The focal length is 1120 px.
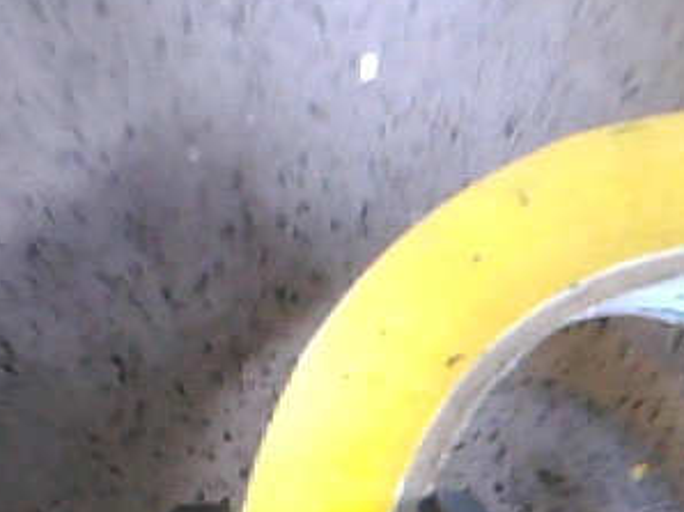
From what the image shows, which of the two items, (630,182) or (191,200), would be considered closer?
(630,182)

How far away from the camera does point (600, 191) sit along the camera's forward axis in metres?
0.12

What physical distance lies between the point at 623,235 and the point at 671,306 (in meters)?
0.02

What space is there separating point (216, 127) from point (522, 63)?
6.1cm

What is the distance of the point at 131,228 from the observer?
212 millimetres

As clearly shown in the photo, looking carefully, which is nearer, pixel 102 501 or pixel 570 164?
pixel 570 164

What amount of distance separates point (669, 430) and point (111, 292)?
0.11 metres

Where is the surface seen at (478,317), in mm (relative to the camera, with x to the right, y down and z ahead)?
(14, 6, 117)

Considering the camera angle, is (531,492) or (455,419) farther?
(531,492)

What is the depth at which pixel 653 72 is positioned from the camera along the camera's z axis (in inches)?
8.86

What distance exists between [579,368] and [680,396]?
0.064 feet

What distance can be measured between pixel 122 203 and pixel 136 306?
2.0 cm

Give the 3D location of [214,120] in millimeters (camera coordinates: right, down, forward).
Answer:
(-24, -26, 216)

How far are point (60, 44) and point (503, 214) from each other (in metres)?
0.13

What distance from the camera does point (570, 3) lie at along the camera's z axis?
0.23m

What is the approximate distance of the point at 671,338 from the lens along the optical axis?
21.2 centimetres

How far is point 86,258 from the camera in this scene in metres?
0.21

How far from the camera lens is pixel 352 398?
0.384 ft

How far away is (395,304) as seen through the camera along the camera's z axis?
4.70 inches

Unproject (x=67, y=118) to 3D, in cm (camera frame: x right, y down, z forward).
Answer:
(-5.2, -2.6, 21.5)

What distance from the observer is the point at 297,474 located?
0.12 meters
